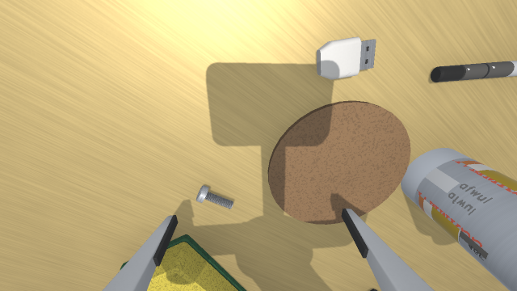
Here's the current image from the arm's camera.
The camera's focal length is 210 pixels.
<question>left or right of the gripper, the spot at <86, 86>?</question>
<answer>left</answer>
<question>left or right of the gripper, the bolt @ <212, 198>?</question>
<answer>left</answer>
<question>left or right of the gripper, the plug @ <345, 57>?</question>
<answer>right</answer>
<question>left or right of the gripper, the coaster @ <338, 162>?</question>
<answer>right</answer>
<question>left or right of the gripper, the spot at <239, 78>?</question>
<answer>left</answer>
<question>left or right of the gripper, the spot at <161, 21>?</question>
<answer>left</answer>
